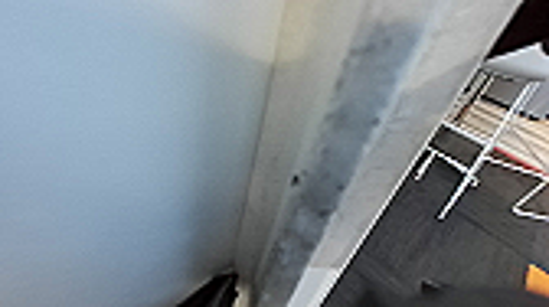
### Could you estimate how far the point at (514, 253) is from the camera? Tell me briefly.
1.49 m, roughly.

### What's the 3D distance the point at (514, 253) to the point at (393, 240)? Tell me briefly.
Approximately 0.66 m.

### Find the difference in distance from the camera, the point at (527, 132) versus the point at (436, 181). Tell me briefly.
About 0.72 m further away.

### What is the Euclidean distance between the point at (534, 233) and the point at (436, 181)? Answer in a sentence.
It's about 0.56 m.

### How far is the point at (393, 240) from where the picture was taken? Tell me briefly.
About 1.44 m from the camera.

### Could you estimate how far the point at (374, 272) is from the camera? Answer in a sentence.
It's about 1.27 m away.

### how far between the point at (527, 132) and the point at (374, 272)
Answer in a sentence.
My estimate is 2.38 m.

